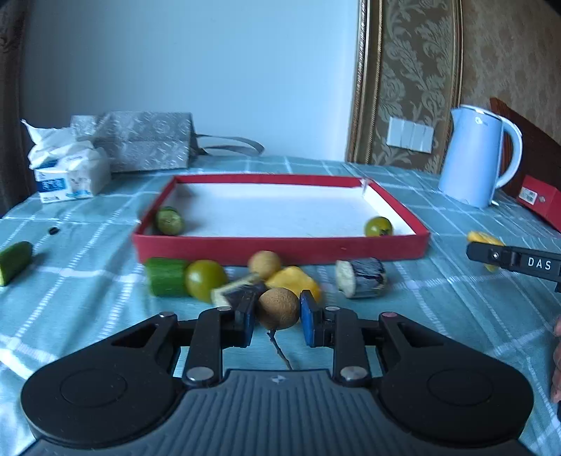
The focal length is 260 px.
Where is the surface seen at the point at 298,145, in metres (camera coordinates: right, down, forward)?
(0.066, -0.281, 0.800)

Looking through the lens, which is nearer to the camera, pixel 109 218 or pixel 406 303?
pixel 406 303

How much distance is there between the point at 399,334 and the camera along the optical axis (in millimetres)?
77

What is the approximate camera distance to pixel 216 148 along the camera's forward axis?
60.8 cm

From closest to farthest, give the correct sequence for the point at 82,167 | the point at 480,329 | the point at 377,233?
1. the point at 480,329
2. the point at 377,233
3. the point at 82,167

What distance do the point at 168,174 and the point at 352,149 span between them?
51.3 cm

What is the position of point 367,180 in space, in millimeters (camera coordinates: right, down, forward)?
(151, -90, 419)

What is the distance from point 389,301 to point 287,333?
0.329 ft

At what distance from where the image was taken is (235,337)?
0.098m

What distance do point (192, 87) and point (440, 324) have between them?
0.825 m

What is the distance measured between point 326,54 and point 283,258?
72.3 centimetres

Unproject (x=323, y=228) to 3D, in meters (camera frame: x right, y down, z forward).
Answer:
(0.057, -0.007, 0.326)

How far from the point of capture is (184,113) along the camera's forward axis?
0.457 metres

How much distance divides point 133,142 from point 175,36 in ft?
1.435

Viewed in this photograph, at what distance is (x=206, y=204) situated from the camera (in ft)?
1.178

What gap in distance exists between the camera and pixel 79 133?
41.2 centimetres

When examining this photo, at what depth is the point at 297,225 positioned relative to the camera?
0.330m

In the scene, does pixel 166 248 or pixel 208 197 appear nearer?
pixel 166 248

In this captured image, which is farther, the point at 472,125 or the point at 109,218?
the point at 472,125

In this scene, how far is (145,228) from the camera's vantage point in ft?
0.824

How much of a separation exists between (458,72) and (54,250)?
3.694 feet

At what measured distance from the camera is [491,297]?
0.715 feet

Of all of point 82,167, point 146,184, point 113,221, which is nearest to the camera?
point 113,221
